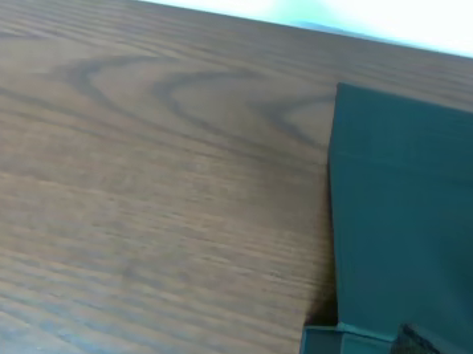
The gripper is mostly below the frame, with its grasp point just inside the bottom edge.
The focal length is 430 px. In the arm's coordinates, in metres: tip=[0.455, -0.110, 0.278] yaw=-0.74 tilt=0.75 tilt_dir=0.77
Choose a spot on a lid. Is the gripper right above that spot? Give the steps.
Lid: pixel (431, 204)
Where the gripper would land: (166, 327)
Gap right in the picture ≈ 0.234 m
Gap up in the picture ≈ 0.108 m
Picture right, in the arm's axes = (cos(yaw), sin(yaw)) = (cos(-0.74), sin(-0.74)) = (0.738, -0.674)
Picture up, in the arm's axes = (-sin(yaw), cos(yaw)) = (0.674, 0.738)
Move = gap right × picture right + gap up × picture up = 0.234 × (0.738, -0.674) + 0.108 × (0.674, 0.738) = (0.245, -0.078) m
Target = tip + move = (0.455, -0.110) + (0.245, -0.078) = (0.700, -0.188) m
Distance to move = √(0.245² + (-0.078)²) = 0.257 m
Lined up (within 0.02 m)? 0.257 ≥ 0.02, so no
